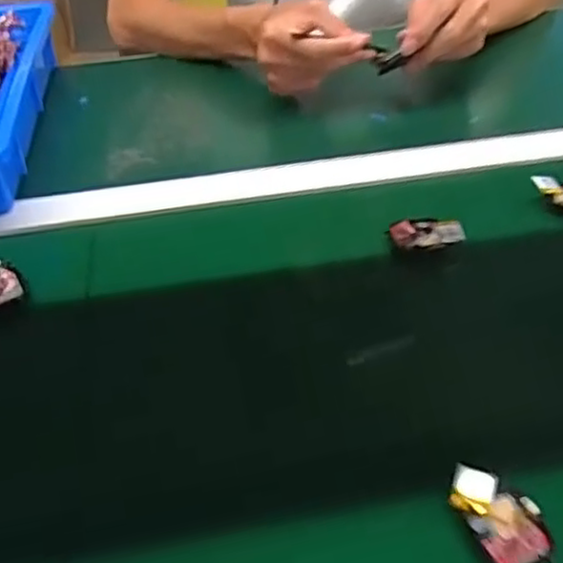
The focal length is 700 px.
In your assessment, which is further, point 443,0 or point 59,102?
point 59,102

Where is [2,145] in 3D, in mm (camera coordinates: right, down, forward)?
(-215, -105, 551)

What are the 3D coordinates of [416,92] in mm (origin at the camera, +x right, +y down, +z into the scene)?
(154, -216, 789)

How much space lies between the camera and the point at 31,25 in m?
0.763

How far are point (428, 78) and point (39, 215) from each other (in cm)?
44.2

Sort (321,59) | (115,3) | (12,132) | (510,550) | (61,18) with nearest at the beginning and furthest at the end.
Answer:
(510,550) → (12,132) → (321,59) → (115,3) → (61,18)

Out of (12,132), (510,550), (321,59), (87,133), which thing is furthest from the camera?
(87,133)

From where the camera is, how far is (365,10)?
0.923 m

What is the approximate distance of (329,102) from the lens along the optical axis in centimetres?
78.3

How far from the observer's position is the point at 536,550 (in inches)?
13.32

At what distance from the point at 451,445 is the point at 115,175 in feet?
1.714

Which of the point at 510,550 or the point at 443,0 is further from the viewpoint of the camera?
the point at 443,0

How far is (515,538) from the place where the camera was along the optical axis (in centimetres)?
34.2

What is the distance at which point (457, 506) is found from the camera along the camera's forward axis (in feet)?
1.165

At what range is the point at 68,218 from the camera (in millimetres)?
622

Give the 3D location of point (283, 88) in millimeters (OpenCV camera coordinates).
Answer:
(3, -187, 676)

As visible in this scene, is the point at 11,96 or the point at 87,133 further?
the point at 87,133

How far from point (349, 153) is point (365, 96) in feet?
0.250

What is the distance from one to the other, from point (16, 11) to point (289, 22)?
32.6 cm

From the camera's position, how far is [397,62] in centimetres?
66.1

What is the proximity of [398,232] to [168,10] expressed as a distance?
41.3 cm

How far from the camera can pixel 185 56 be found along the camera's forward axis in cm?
79.6

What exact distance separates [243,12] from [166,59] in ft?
0.469
